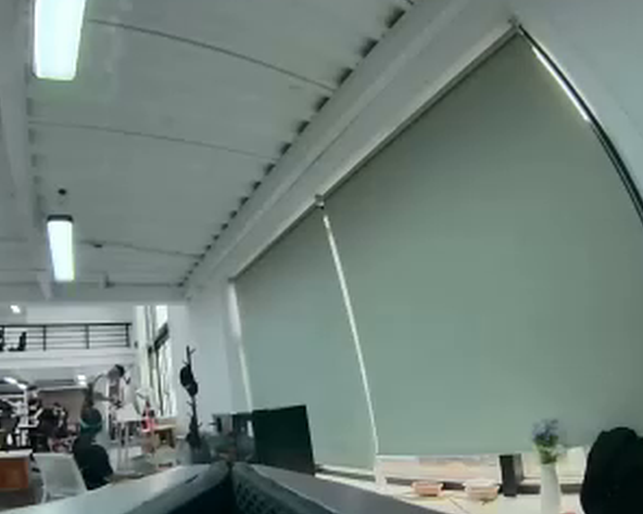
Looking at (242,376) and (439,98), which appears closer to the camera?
(439,98)

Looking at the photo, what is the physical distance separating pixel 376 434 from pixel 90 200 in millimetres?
2823

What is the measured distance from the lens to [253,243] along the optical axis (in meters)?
3.21

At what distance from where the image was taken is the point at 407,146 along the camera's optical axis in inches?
81.83

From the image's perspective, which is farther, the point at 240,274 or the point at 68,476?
the point at 240,274

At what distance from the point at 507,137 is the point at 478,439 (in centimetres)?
150.6

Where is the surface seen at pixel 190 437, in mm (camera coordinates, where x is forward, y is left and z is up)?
(2491, 1126, -1614)

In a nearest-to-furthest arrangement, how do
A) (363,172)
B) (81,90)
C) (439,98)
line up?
(81,90), (439,98), (363,172)

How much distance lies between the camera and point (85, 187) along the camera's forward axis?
212.9 centimetres

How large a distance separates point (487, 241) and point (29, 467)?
14.837 ft

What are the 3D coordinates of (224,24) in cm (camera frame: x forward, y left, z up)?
(150.8, 43.1, 121.6)

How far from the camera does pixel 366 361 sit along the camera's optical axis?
7.147 feet

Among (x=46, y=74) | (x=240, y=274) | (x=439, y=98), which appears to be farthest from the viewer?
(x=240, y=274)

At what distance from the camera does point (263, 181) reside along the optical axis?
110.71 inches

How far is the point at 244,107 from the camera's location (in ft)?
6.76

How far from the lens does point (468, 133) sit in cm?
177.9

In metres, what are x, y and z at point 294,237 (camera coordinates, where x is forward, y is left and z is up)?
(2.928, 0.234, 0.175)

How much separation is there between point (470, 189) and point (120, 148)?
216.6 centimetres

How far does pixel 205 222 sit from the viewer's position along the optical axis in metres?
3.15

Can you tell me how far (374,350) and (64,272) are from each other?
2795 millimetres

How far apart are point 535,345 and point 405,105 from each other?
144.5cm

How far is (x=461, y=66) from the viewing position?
1731 millimetres

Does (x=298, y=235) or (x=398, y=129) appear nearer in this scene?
(x=398, y=129)
